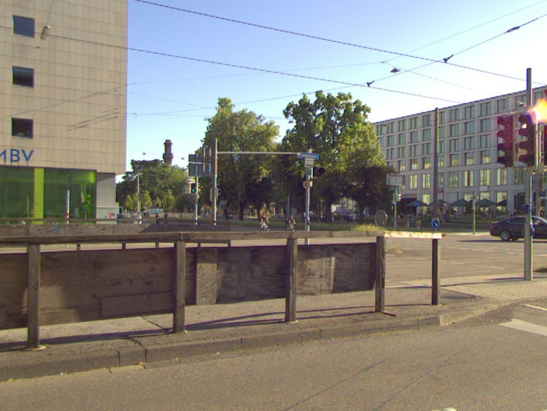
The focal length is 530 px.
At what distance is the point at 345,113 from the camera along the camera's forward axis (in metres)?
66.6

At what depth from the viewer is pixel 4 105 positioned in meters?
35.8

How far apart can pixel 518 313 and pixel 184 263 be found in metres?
4.98

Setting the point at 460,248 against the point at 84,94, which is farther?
the point at 84,94

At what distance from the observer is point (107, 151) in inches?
1533

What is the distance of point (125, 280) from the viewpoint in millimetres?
5535

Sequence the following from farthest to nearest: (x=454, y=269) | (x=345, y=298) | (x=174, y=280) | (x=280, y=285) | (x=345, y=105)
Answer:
1. (x=345, y=105)
2. (x=454, y=269)
3. (x=345, y=298)
4. (x=280, y=285)
5. (x=174, y=280)

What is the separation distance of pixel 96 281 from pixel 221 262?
1362 mm

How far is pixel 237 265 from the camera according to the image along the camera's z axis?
20.3ft

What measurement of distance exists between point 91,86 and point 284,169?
35701 mm

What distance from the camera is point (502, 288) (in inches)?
373

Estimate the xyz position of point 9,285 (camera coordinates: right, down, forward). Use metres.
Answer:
(-2.47, 0.72, 5.03)

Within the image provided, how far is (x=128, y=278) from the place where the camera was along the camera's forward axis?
556cm

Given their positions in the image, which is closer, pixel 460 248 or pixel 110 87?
pixel 460 248

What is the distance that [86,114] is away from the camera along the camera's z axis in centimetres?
3828

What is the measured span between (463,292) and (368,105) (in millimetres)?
60403

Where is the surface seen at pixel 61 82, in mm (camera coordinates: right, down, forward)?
(-14790, -8229, 37474)

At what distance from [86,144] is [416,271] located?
31.0m

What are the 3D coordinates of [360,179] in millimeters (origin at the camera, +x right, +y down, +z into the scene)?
(9601, -2720, 58159)

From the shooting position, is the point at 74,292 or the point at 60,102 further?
the point at 60,102

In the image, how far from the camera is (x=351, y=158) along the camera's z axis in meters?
58.4

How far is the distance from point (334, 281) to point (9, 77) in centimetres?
3560

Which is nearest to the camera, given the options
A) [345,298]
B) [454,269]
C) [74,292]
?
[74,292]
